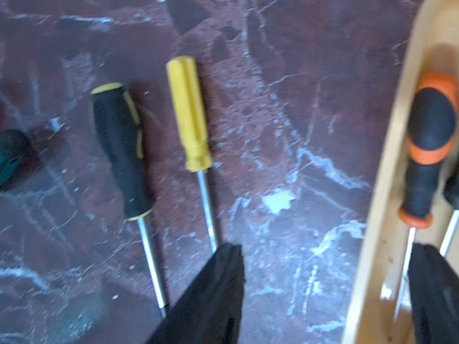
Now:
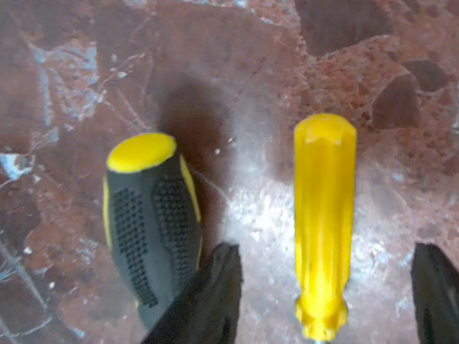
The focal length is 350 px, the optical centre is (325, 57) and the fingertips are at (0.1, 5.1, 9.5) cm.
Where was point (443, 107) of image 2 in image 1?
[239, 45]
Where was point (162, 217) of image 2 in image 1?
[115, 113]
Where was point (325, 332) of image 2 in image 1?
[197, 164]
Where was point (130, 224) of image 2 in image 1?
[100, 117]
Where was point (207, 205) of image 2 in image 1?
[144, 122]
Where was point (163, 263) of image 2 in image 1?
[117, 136]
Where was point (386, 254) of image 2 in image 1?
[230, 128]
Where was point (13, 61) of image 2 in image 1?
[56, 70]
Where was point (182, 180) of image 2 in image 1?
[126, 101]
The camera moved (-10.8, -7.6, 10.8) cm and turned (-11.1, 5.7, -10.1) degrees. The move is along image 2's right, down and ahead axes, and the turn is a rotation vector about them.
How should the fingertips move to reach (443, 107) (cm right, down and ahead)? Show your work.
Same point in image 1: (239, 45)
Lens distortion: small
Corrected for the turn = (239, 45) rotated by (11.1, -5.7, 10.1) degrees = (208, -45)
Shift in x = 208 − 443 = -235 px
Pixels from centre = 208 − 325 = -117 px
Depth = (focal length × move right − pixels from centre × move ahead) / shift = (350 × (-10.8) − (-117) × 10.8) / (-235) = (-3780 − (-1263.6)) / (-235) = -2516.4 / (-235) = 10.7 cm
Right of the camera = (x − centre x) × depth / focal length = (443 − 325) × 10.7 / 350 = 3.6 cm
Down from the camera = (y − centre y) × depth / focal length = (107 − 57) × 10.7 / 350 = 1.5 cm
From the fingertips = (right, down, depth) − fingertips = (3.6, 1.5, 10.7) − (0.1, 5.1, 9.5) = (3.5, -3.6, 1.2) cm
If I closed now, would that point be between the fingertips? no
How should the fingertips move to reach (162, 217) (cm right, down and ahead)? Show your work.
Same point in image 1: (115, 113)
Lens distortion: small
Corrected for the turn = (115, 113) rotated by (11.1, -5.7, 10.1) degrees = (64, 3)
Shift in y = 3 − 217 = -214 px
Pixels from centre = 3 − 57 = -54 px
Depth = (focal length × move down − pixels from centre × move ahead) / shift = (350 × (-7.6) − (-54) × 10.8) / (-214) = (-2660 − (-583.2)) / (-214) = -2076.8 / (-214) = 9.7 cm
Right of the camera ≈ -4.5 cm
Down from the camera ≈ 4.1 cm
From the fingertips = (right, down, depth) − fingertips = (-4.5, 4.1, 9.7) − (0.1, 5.1, 9.5) = (-4.6, -1.0, 0.2) cm
If I closed now, would that point be between the fingertips? maybe
